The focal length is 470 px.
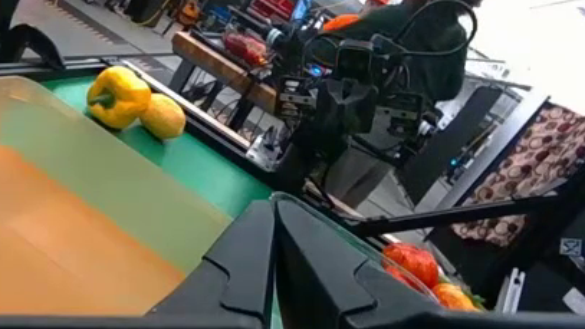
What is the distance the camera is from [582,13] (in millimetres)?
4501

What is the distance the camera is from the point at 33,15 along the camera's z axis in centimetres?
375.5

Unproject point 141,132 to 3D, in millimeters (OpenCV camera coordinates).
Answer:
(-215, -45, 638)

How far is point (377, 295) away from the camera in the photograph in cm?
6.5

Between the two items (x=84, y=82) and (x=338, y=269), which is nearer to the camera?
(x=338, y=269)

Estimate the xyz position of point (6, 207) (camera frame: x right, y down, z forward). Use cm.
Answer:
(-22.4, 3.4, 34.1)

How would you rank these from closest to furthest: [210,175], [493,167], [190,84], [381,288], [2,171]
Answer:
[381,288] → [2,171] → [210,175] → [190,84] → [493,167]

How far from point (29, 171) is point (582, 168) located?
2.427 ft

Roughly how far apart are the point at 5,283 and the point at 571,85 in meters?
5.341

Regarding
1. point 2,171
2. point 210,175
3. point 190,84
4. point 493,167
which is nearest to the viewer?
point 2,171

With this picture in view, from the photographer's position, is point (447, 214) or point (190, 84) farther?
point (190, 84)

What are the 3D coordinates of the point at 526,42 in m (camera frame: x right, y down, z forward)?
(2.249, -1.193, 4.758)

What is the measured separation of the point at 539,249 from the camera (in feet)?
2.525

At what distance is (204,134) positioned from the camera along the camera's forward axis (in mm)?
765

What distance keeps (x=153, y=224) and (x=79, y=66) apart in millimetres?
388

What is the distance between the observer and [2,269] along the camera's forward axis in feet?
0.778

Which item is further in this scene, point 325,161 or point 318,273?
point 325,161

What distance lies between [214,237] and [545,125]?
4758mm

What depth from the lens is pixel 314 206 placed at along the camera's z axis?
30.46 inches

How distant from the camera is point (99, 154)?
1.318 feet

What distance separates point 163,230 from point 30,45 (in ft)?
1.252

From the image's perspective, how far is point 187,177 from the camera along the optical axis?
0.603m

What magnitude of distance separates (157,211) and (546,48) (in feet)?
16.853
